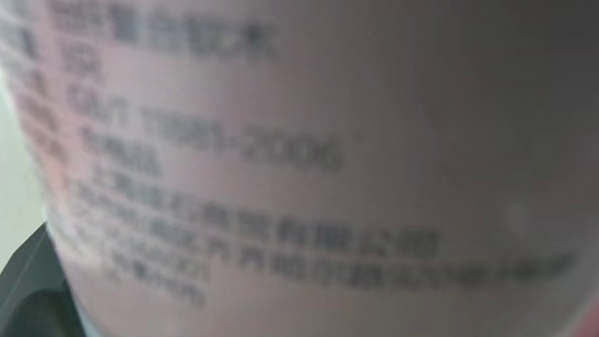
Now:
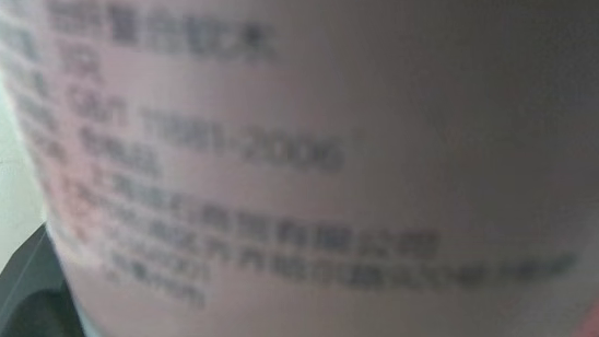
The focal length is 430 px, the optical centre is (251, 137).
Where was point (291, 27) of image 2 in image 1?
moved
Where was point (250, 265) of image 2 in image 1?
moved
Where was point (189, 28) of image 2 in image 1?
moved
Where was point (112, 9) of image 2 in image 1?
moved
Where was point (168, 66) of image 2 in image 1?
moved
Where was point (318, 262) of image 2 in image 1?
moved
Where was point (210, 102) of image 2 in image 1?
moved
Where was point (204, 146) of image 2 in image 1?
moved
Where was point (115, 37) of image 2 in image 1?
moved
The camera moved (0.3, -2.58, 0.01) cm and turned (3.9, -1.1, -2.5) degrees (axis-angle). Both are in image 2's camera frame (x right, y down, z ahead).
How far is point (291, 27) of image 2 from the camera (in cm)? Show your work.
In image 1: it moved, so can't triangulate
Depth ≈ 3.9 cm
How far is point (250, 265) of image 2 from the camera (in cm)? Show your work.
In image 1: it moved, so can't triangulate
Depth ≈ 5.1 cm
